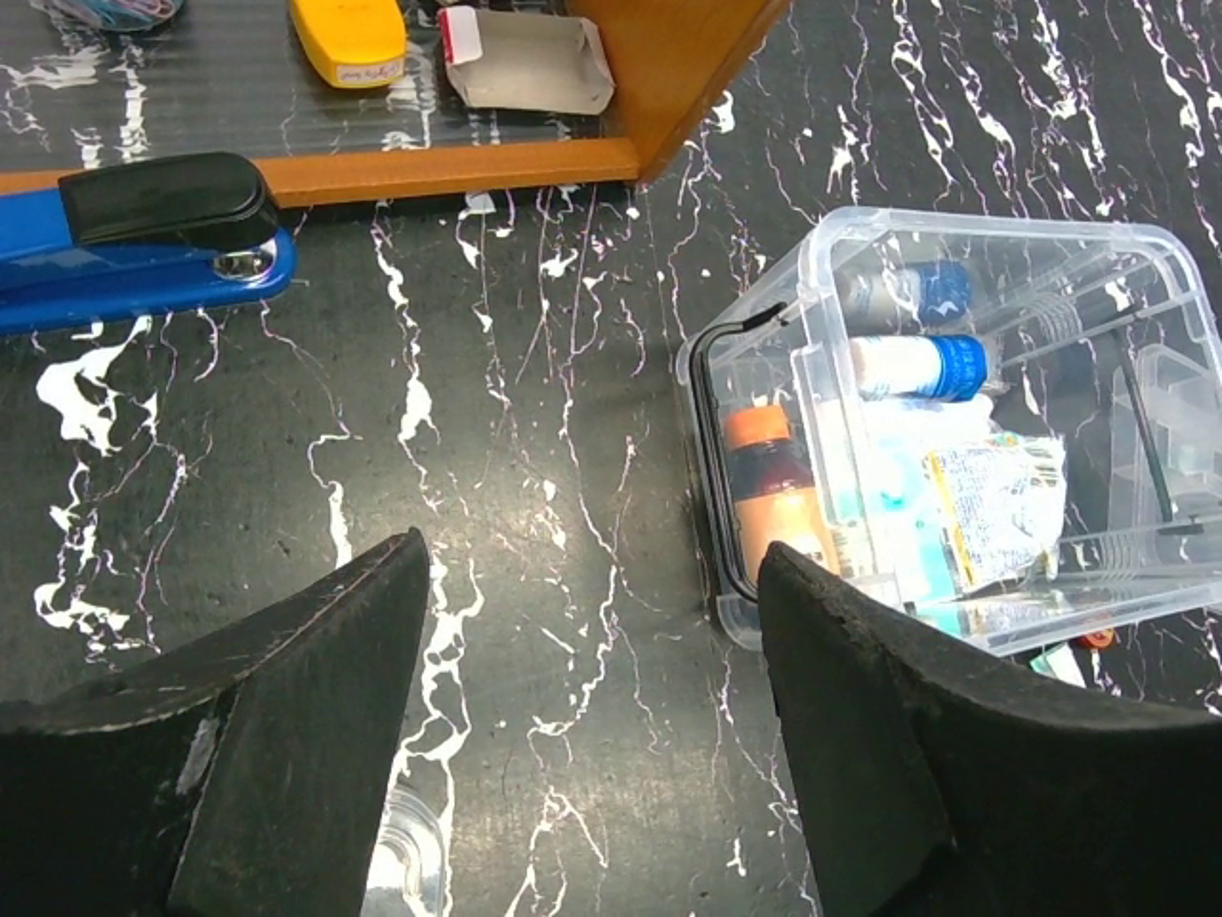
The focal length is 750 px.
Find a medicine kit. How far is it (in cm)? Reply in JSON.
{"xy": [1146, 268], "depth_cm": 33.8}
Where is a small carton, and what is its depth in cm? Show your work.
Position in the image: (526, 58)
Endpoints: (446, 55), (608, 67)
Size in the image = √((608 - 446)² + (67 - 55)²) = 162 px
Real size ≈ 7.9 cm
Distance = focal length · real size / size in the image = 750 · 7.9 / 162 = 36.6 cm
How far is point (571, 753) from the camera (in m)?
0.32
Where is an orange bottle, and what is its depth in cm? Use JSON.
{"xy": [774, 480], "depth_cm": 32.6}
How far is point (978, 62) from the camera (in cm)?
50.6
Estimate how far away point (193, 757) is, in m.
0.07
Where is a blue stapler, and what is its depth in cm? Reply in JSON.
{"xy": [134, 237], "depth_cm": 25.1}
